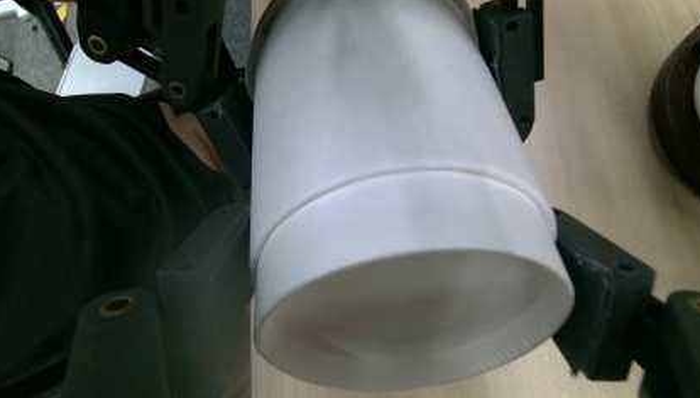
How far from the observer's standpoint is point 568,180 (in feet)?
0.529

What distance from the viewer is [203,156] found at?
295 mm

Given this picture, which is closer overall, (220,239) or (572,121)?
(220,239)

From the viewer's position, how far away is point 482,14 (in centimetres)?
8.7

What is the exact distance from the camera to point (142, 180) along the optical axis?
0.258 metres

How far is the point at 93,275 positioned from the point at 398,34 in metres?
0.239

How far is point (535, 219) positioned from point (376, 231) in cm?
2.8

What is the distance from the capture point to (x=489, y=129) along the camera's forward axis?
0.207 feet

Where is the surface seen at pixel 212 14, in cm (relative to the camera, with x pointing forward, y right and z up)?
(9.2, -3.5, 4.6)

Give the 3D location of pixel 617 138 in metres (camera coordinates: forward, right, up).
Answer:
(0.161, 0.119, 0.027)

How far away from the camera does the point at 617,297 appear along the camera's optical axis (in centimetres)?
6.1

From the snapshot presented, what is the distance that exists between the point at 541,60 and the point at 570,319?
66 mm

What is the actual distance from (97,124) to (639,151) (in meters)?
0.331

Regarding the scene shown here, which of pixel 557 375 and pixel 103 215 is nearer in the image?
pixel 557 375

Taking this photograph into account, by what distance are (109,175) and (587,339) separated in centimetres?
28.1

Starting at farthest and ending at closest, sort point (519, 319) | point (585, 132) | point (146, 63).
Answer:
1. point (585, 132)
2. point (146, 63)
3. point (519, 319)

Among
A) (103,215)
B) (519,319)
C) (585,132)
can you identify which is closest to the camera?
(519,319)

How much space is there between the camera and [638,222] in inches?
5.95

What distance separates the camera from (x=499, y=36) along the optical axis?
0.291ft

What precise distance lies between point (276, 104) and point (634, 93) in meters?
0.173

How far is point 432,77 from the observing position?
6.4cm

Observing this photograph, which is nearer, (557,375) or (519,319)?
(519,319)

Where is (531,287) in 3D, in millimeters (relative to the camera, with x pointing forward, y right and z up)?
(61, 30, -15)
